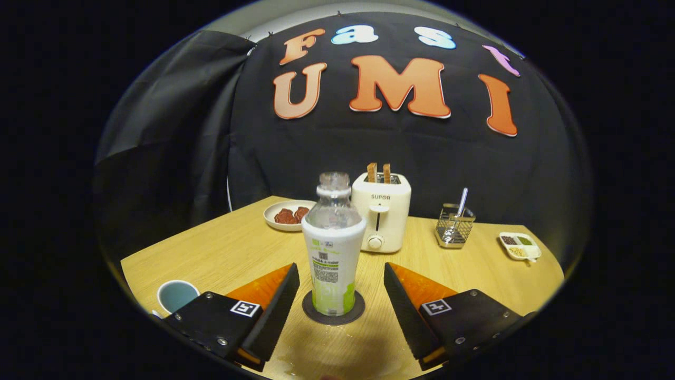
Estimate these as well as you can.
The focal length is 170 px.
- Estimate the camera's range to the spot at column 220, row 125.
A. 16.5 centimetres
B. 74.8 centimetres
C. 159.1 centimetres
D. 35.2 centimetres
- B
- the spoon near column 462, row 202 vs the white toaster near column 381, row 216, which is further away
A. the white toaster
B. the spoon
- B
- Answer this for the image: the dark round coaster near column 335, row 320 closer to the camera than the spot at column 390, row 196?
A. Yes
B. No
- A
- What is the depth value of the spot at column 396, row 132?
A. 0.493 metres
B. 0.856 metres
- A
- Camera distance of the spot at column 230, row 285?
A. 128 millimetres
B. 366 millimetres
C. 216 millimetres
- C
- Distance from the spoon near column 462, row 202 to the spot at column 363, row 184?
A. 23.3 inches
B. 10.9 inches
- B
